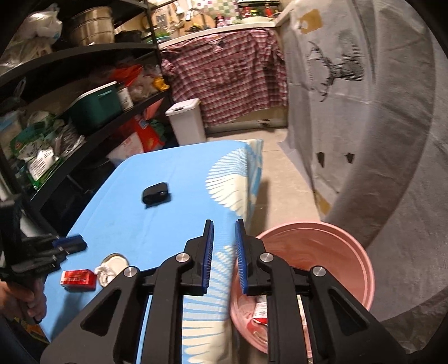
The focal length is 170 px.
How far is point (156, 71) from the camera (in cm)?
95.4
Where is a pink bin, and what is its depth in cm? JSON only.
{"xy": [336, 252], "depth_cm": 27.0}
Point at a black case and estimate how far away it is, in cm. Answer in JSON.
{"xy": [156, 192], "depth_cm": 34.6}
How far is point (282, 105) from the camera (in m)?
1.07
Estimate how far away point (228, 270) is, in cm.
22.2
